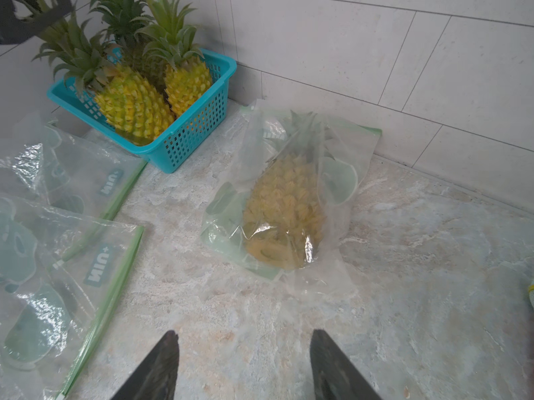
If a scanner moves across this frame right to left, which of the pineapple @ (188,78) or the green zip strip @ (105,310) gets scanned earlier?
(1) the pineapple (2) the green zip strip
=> 1
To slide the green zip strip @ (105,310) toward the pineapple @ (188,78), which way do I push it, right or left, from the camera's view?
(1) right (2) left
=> 1
